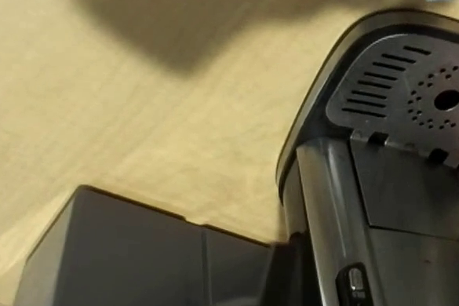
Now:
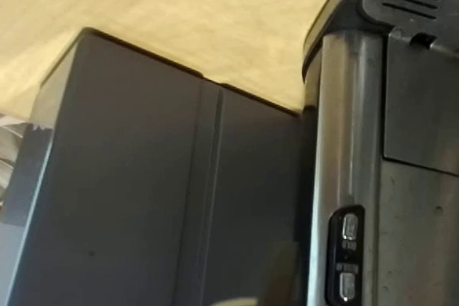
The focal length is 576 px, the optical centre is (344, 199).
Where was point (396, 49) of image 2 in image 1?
[358, 149]
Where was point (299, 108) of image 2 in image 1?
[273, 239]
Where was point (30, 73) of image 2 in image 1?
[18, 247]
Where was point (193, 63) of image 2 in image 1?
[177, 206]
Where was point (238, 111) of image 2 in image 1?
[221, 251]
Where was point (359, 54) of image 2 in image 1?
[329, 154]
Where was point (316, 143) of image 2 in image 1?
[308, 227]
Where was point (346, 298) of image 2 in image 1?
out of view
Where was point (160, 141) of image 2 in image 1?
[156, 274]
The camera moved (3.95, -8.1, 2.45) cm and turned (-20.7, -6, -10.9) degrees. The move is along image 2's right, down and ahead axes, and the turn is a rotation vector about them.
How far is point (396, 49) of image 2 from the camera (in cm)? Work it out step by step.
Match in image 1: (358, 149)
Lens distortion: small
Without the rotation = (358, 149) rotated by (20.7, 6, 10.9) degrees = (455, -68)
Shift in y = -68 - 49 = -117 px
Pixels from centre = -68 - 199 = -267 px
Depth = (focal length · move down - pixels from centre · move ahead) / shift = (576 · (-8.1) - (-267) · 2.45) / (-117) = (-4665.6 - (-654.15)) / (-117) = -4011.45 / (-117) = 34.3 cm
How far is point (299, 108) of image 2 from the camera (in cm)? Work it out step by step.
Match in image 1: (273, 239)
Lens distortion: small
Without the rotation = (273, 239) rotated by (20.7, 6, 10.9) degrees = (346, 18)
Shift in y = 18 - 108 = -90 px
Pixels from centre = 18 - 199 = -181 px
Depth = (focal length · move down - pixels from centre · move ahead) / shift = (576 · (-8.1) - (-181) · 2.45) / (-90) = (-4665.6 - (-443.45)) / (-90) = -4222.15 / (-90) = 46.9 cm
